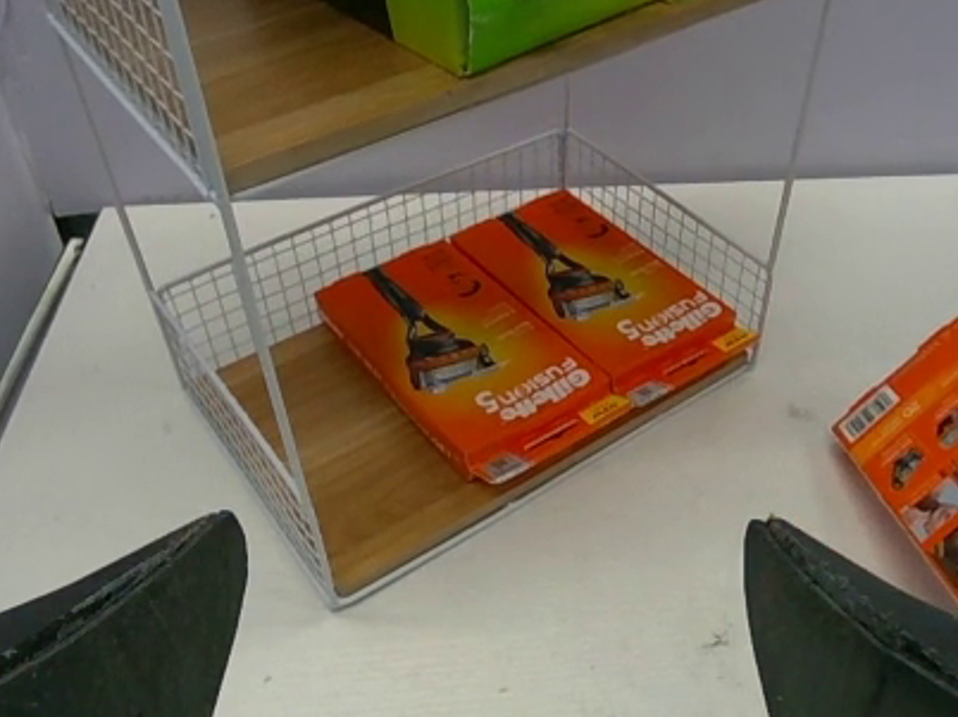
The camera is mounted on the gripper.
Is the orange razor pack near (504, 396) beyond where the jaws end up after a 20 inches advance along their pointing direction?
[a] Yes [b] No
[b]
